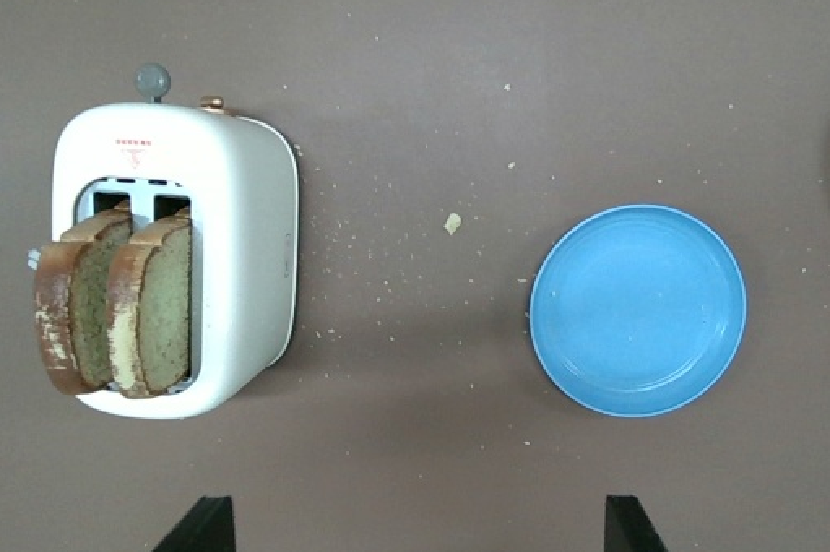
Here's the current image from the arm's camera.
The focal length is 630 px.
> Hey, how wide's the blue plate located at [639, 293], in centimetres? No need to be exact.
I'd say 20 cm.
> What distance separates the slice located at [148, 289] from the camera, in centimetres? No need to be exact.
The camera is 37 cm from the slice located at [148, 289].
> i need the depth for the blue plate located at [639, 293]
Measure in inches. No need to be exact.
Roughly 23 in from the viewpoint.
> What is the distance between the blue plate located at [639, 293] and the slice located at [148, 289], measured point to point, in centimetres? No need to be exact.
Somewhere around 41 cm.
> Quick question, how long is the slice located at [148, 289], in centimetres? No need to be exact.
It's about 11 cm long.
